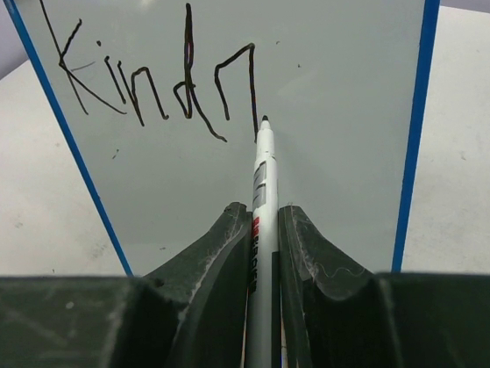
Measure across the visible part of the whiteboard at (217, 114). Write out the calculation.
Actual span ≈ 21.0 cm
Opposite edges: (55, 114), (422, 114)
Span in the image = 422 - 55 = 367 px
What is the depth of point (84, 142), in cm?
24.1
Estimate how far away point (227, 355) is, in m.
0.069
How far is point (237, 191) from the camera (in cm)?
23.5
